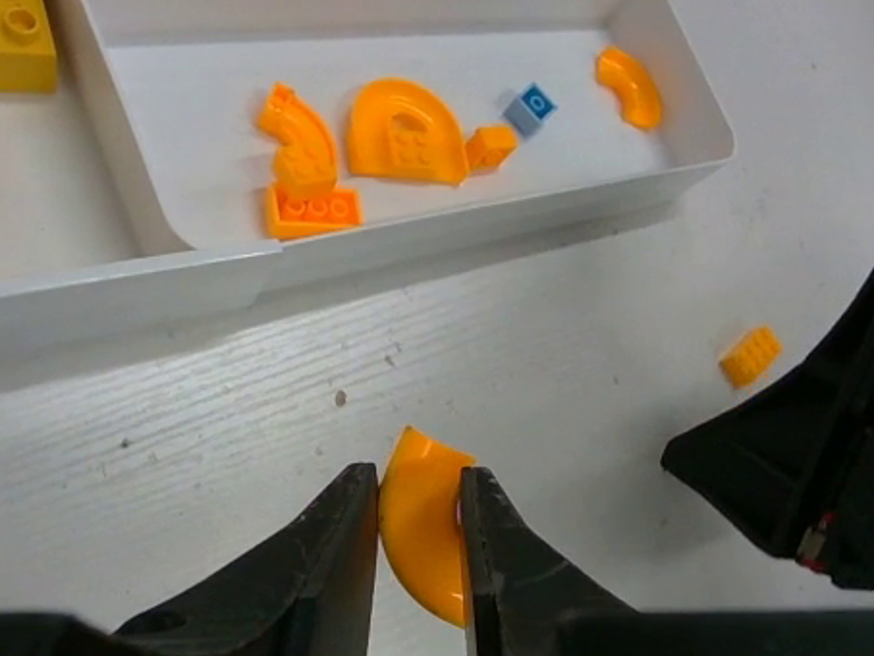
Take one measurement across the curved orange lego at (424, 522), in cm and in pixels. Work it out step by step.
True span ≈ 3.3 cm
Opposite edges: (421, 604), (429, 439)
Span in pixels = √((429 − 421)² + (604 − 439)²) = 165 px
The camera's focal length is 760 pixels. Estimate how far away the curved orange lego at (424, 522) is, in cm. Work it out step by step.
Depth = focal length × true span / span in pixels = 760 × 3.3 / 165 = 15.2 cm
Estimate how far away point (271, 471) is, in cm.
24.3
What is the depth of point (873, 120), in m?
0.490
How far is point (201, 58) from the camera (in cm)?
26.8
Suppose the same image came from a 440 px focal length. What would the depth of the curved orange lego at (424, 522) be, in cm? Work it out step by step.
Depth = focal length × true span / span in pixels = 440 × 3.3 / 165 = 8.8 cm
